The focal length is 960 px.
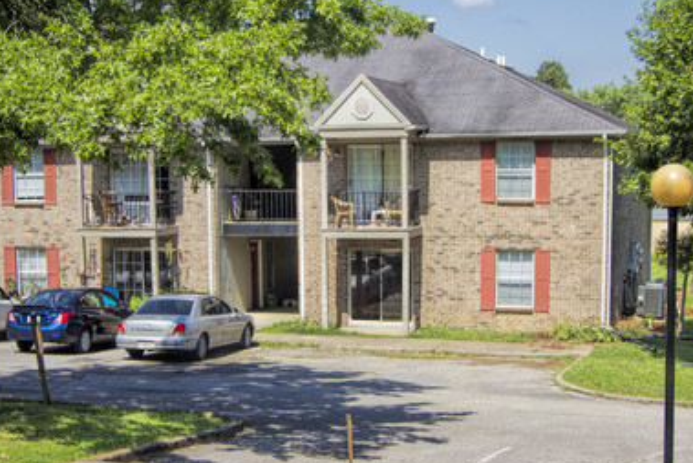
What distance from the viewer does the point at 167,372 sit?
786 inches

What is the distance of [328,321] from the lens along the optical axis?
27.9m

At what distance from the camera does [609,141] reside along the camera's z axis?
23875 mm

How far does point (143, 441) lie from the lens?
12.3m

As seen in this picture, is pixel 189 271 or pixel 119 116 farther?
pixel 189 271

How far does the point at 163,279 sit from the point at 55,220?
14.4ft

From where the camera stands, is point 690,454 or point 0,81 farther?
point 690,454

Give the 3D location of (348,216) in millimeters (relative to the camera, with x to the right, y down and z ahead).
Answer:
(46, -430, 27909)

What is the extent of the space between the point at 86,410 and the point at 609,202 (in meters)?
16.3

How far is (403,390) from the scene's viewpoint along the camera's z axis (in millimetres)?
18482

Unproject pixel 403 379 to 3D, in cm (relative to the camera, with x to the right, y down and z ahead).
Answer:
(117, 306, 1994)

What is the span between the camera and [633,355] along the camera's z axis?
2276 centimetres

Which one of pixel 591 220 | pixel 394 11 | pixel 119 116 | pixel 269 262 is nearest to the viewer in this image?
pixel 119 116

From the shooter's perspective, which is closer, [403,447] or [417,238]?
[403,447]

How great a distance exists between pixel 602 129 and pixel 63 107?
60.5 ft

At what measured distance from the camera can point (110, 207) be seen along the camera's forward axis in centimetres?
3049

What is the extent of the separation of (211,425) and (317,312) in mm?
14809

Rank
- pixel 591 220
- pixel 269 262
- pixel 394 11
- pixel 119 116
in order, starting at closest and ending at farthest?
pixel 119 116
pixel 394 11
pixel 591 220
pixel 269 262

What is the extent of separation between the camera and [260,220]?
29498mm

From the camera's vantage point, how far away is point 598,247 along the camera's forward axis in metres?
26.1

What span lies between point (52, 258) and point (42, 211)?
1.61 meters

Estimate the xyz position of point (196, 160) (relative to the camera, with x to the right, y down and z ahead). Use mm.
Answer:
(-1755, -835, 11114)

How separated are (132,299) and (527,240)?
12.0 meters
